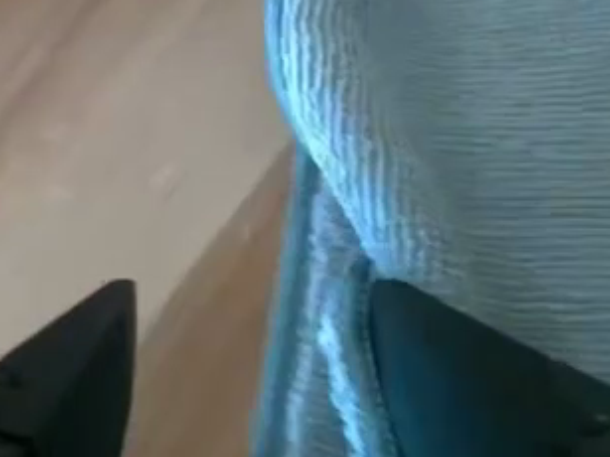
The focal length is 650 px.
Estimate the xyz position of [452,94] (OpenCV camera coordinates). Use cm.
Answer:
(3.0, -2.8, 13.7)

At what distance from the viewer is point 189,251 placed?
5.49 inches

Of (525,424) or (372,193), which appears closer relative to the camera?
(525,424)

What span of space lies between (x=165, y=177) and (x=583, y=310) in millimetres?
88

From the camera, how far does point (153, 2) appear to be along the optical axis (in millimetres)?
167

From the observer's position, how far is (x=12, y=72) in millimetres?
165

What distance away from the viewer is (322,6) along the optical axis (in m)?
0.137

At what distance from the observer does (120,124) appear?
15.4 cm

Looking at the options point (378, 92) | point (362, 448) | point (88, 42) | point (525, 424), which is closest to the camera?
point (525, 424)

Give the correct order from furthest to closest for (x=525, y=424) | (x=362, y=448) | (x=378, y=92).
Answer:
1. (x=378, y=92)
2. (x=362, y=448)
3. (x=525, y=424)

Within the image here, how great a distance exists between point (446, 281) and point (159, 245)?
6.1cm

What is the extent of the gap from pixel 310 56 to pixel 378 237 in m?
0.040

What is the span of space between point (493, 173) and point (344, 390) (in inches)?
1.99

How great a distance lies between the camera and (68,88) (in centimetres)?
16.0

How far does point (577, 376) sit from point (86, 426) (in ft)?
0.181

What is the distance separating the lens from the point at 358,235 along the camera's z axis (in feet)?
0.404

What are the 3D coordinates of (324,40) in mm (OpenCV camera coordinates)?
(4, -38, 132)

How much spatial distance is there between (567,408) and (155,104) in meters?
0.116

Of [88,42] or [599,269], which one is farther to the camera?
[88,42]

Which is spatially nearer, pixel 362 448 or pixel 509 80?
pixel 362 448

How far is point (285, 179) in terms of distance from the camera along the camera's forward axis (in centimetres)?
14.3

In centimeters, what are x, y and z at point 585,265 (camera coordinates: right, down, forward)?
(4.9, 0.6, 12.3)

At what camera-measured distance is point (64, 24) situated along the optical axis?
0.169 metres
